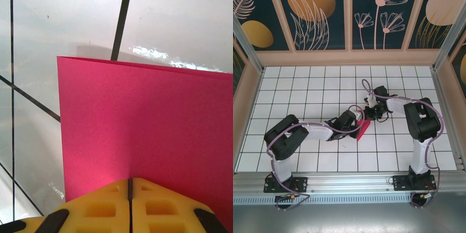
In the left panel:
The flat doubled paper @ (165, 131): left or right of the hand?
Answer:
right
